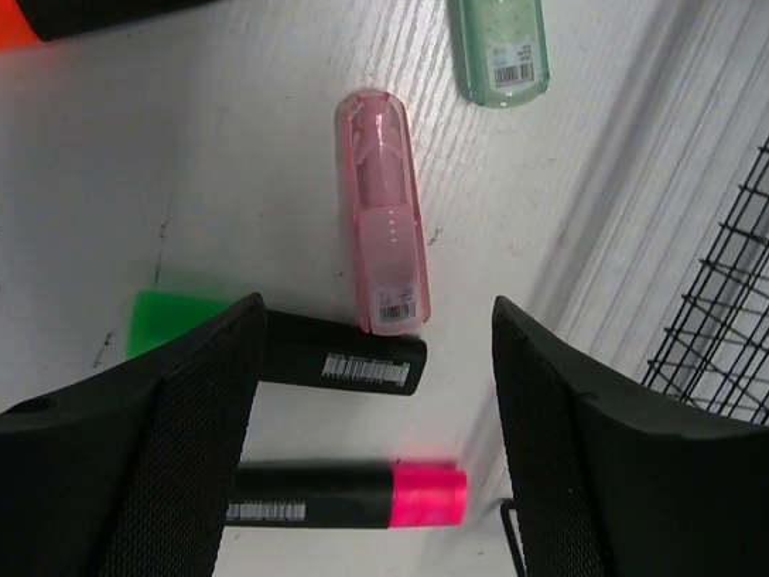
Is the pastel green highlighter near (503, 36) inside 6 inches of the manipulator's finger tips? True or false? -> True.
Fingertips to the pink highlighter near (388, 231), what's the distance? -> Around 4.4 centimeters.
